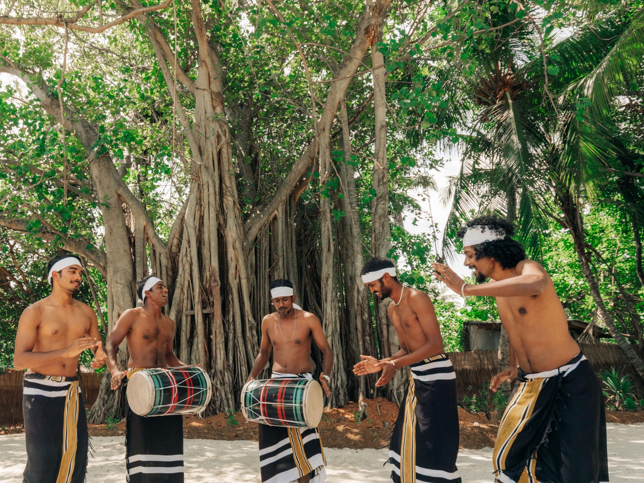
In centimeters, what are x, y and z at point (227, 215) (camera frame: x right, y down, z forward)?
(-121, -33, 836)

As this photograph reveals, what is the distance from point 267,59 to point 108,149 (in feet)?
8.60

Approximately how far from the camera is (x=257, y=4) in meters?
9.15

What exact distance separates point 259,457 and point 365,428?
292 cm

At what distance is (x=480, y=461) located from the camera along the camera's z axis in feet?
20.3

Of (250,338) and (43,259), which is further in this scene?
(43,259)

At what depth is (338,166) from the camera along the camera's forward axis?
901 centimetres

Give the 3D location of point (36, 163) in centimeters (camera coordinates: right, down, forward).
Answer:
(-396, -108, 899)

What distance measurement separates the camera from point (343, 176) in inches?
342

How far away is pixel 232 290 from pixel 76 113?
3812 mm

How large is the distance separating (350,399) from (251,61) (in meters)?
4.99

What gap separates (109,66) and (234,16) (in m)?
2.89

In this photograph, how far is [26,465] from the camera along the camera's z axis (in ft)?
11.5

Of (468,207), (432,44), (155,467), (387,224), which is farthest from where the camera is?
(468,207)

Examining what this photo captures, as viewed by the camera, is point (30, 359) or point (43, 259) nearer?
point (30, 359)

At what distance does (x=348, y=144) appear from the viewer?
27.2ft

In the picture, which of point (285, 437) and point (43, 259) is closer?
point (285, 437)

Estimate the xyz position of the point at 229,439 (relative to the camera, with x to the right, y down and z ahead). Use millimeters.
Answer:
(-1085, 2304, 7488)

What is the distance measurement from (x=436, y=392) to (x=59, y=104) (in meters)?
6.58

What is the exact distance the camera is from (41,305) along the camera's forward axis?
3.47m

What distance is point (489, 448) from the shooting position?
6.99 meters

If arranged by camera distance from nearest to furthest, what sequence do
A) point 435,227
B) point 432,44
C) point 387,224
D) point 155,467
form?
point 155,467
point 387,224
point 432,44
point 435,227

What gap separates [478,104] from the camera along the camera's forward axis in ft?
43.5
